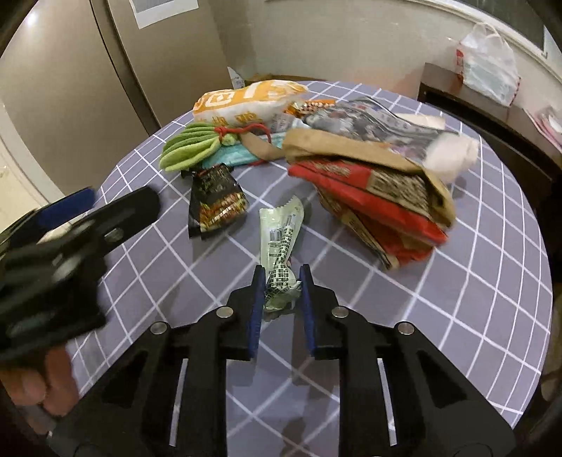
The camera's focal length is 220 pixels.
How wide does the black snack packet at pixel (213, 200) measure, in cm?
4 cm.
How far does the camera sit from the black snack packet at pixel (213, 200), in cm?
15 cm.
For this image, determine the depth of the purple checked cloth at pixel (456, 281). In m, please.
0.11 m.
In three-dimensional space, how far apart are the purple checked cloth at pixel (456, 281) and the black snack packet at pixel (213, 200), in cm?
18 cm.
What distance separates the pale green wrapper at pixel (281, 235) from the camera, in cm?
13 cm.
